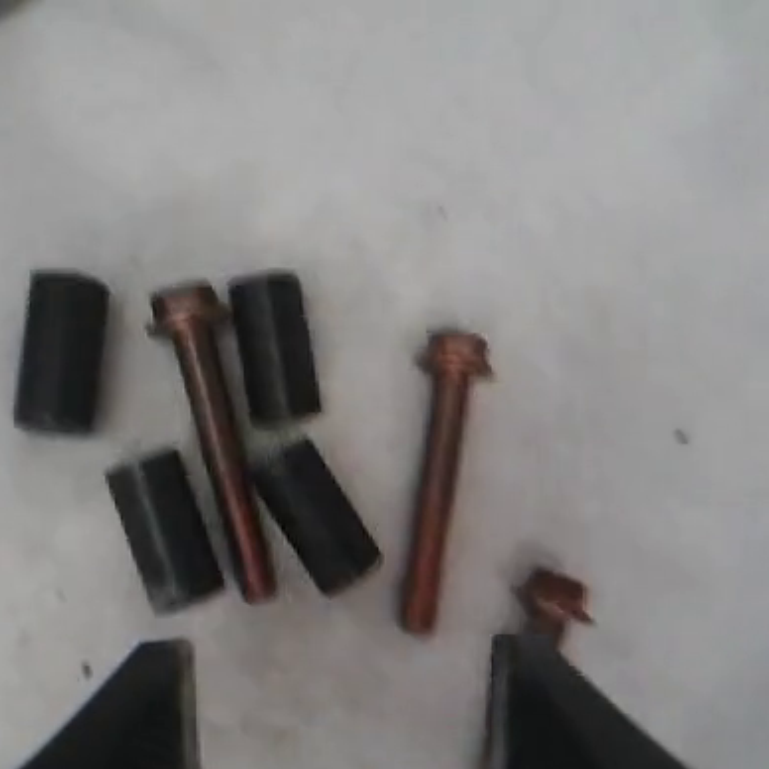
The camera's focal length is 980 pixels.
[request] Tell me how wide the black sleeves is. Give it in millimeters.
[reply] 17 millimetres.
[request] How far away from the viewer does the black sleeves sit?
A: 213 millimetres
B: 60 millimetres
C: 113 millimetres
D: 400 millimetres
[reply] A
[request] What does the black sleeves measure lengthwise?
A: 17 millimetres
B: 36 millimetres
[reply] B
